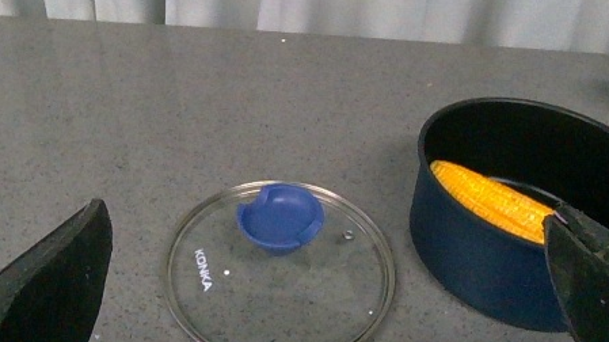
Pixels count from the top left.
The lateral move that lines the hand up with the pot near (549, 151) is 22 centimeters right.
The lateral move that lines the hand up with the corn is 14 centimeters right.
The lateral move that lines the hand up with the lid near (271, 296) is 1 centimeter left.
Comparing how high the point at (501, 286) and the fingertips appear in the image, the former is lower.
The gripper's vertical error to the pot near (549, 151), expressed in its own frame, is 19 centimeters down.
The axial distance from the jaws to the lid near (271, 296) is 18 centimeters.
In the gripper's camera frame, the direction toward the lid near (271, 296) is down.
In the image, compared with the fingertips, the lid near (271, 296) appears lower.
